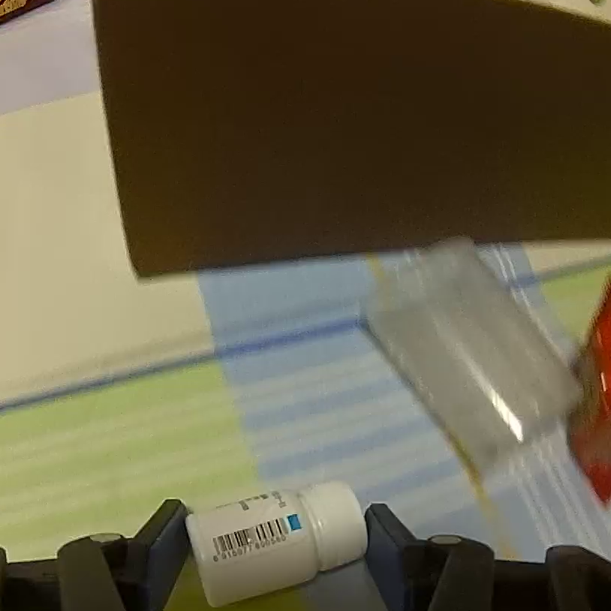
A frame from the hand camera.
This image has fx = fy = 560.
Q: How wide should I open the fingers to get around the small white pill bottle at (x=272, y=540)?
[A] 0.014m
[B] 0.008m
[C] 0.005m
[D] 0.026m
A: D
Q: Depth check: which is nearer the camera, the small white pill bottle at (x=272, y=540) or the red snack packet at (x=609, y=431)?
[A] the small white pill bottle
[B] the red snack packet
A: A
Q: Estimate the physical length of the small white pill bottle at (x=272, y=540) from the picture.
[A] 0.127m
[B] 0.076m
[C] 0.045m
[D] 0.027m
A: C
